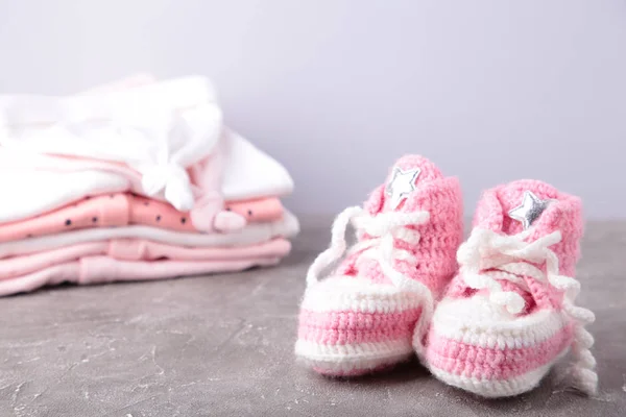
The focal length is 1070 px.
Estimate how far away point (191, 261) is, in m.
0.592
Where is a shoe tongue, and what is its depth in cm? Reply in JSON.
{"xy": [522, 204], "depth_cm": 43.4}
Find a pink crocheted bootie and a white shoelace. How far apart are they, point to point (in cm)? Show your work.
Pink crocheted bootie: at (383, 272), depth ~ 43.4 cm
White shoelace: at (520, 264), depth ~ 41.9 cm
Offset across the image ~ 5.3 cm
Depth offset = 43.4 - 41.9 = 1.5 cm
Straight-line distance = sqrt(offset across the image**2 + depth offset**2) = sqrt(5.3**2 + 1.5**2) = 5.5 cm
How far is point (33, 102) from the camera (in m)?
0.580
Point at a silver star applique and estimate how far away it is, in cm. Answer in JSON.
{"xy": [401, 185], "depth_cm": 45.2}
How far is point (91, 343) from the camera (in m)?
0.464
